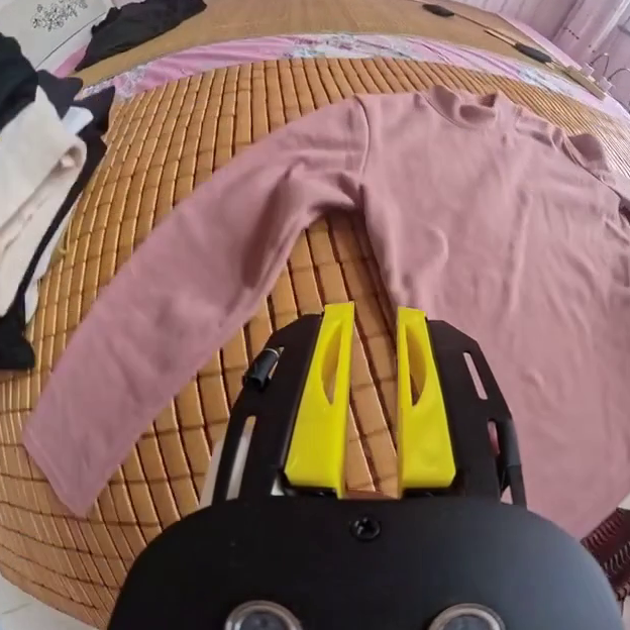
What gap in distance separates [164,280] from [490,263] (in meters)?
0.309

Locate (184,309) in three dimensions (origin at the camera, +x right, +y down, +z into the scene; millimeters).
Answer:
(-113, -4, 236)

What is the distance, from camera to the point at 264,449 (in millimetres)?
70

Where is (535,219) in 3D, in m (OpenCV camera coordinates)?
(0.258, -0.115, 0.258)

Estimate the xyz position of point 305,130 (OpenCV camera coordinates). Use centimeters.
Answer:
(-2.2, -22.8, 31.5)

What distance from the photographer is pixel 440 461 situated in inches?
2.37

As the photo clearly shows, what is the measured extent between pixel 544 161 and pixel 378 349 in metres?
0.403

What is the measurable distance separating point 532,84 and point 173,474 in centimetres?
98.9

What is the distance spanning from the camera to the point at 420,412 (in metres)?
0.073

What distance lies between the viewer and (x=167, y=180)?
29.5 centimetres

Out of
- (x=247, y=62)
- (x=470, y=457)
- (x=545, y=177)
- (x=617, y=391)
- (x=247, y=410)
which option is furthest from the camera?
(x=247, y=62)

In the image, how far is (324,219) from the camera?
0.269 metres

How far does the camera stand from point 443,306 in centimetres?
22.5

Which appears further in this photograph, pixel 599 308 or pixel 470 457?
pixel 599 308

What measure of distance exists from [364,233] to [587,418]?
0.968 feet

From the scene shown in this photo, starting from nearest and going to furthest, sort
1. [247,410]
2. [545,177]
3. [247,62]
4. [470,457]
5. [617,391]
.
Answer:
[470,457] → [247,410] → [617,391] → [545,177] → [247,62]

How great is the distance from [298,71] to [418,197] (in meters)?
0.350

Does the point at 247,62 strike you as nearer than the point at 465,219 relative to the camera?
No

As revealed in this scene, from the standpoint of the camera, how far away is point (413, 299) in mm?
225

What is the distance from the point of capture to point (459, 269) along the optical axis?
9.34 inches

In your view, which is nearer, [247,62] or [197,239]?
[197,239]

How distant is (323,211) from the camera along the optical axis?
26.9 centimetres

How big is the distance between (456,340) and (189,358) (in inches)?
8.03
